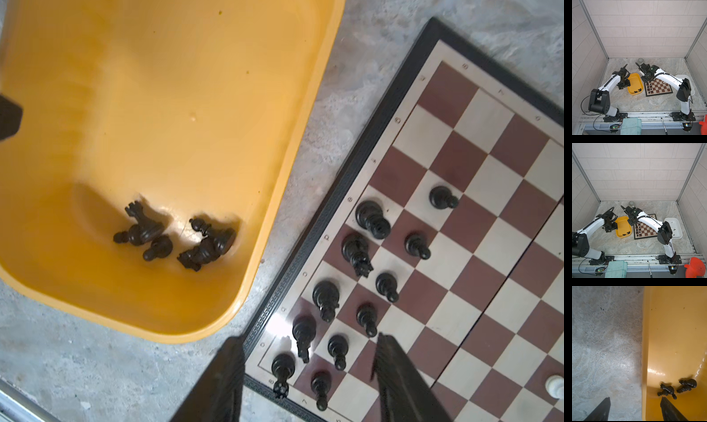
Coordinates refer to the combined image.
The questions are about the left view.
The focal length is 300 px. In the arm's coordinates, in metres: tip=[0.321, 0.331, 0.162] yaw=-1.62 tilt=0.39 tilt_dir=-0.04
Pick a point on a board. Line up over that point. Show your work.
Board: at (498, 219)
Spot straight below the gripper: (306, 241)
Gap right in the picture ~ 0.141 m
Gap up in the picture ~ 0.016 m
Picture right, in the arm's axes = (cos(yaw), sin(yaw)) = (cos(-1.62), sin(-1.62)) = (-0.049, -0.999)
Picture up, in the arm's axes = (-sin(yaw), cos(yaw)) = (0.999, -0.049)
Move = gap right * picture right + gap up * picture up = 0.141 * (-0.049, -0.999) + 0.016 * (0.999, -0.049) = (0.009, -0.142) m
Target = tip + move = (0.321, 0.331) + (0.009, -0.142) = (0.330, 0.189) m
Length of the move = sqrt(0.009**2 + (-0.142)**2) = 0.142 m
Lined up to begin with (within 0.02 m)? 0.142 >= 0.02, so no
